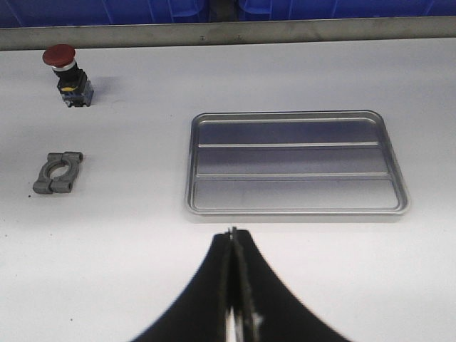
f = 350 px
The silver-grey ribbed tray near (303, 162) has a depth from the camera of 16.1 inches.
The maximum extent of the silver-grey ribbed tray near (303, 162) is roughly 9.2 inches.
